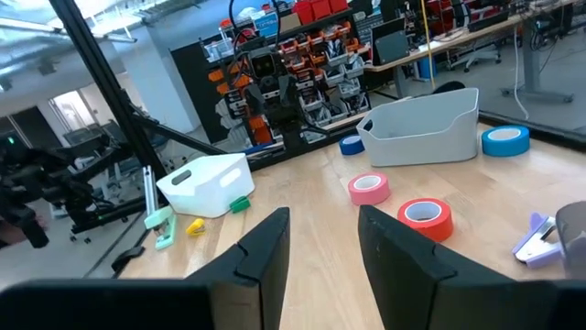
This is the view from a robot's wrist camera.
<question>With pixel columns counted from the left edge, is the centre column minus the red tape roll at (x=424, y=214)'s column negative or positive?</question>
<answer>negative</answer>
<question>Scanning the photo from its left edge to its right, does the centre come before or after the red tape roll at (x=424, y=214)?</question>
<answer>before</answer>
